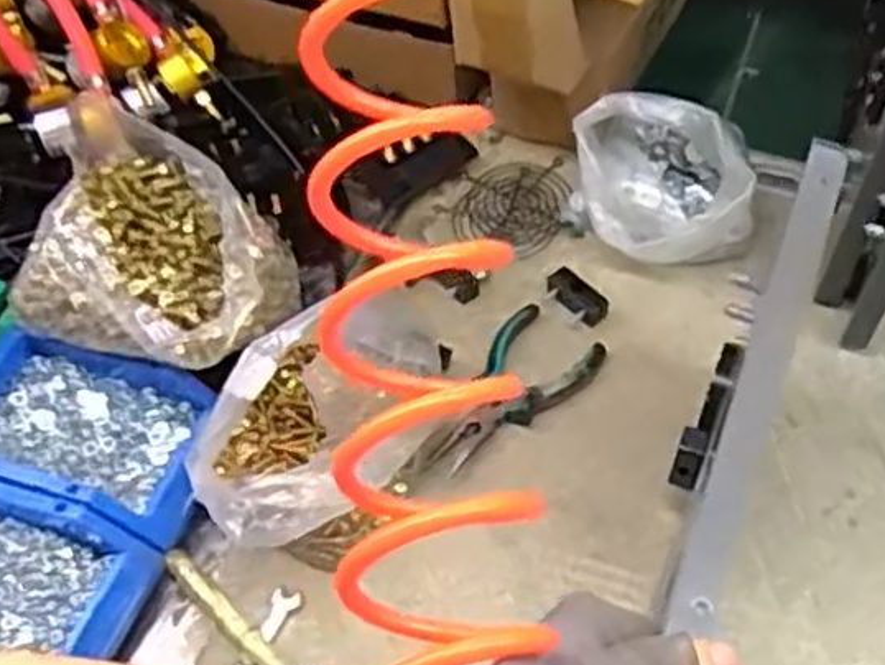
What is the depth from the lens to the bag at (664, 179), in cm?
76.5
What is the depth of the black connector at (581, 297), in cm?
75.2
